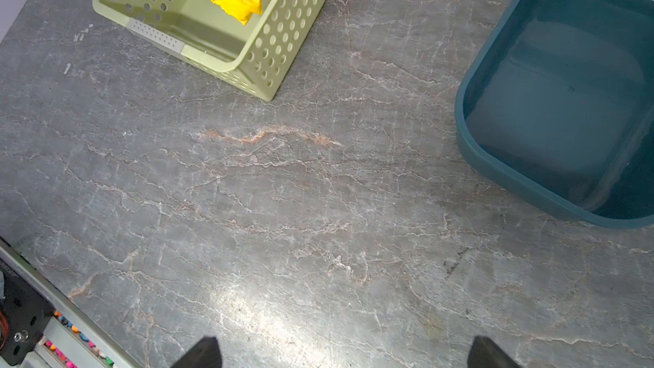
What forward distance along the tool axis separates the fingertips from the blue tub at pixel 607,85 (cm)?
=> 21.6 cm
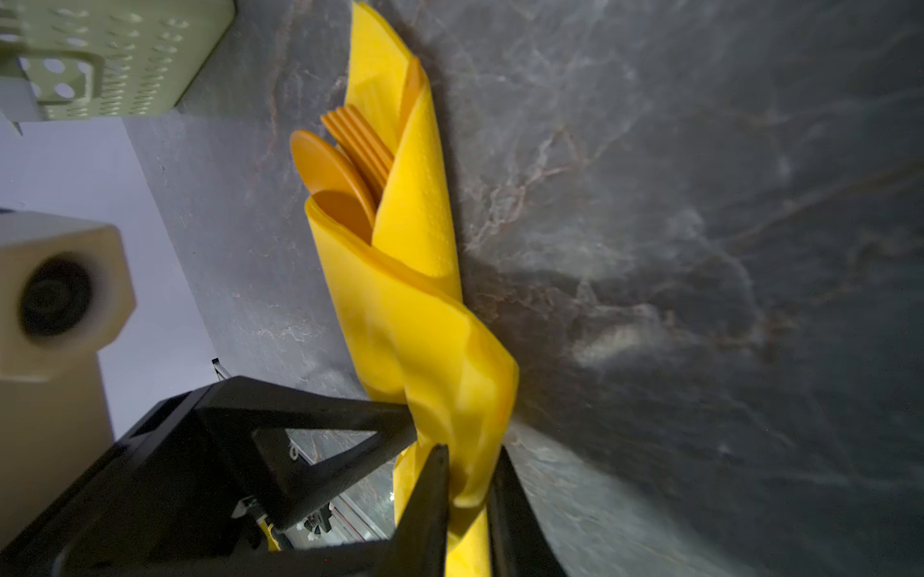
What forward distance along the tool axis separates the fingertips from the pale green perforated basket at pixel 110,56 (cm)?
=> 12.0 cm
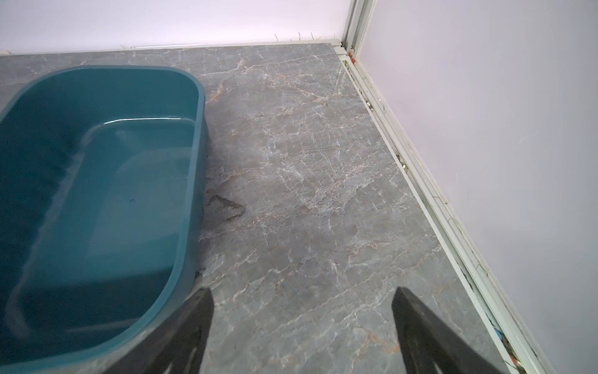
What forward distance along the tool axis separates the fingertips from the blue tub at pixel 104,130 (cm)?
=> 19.2 cm
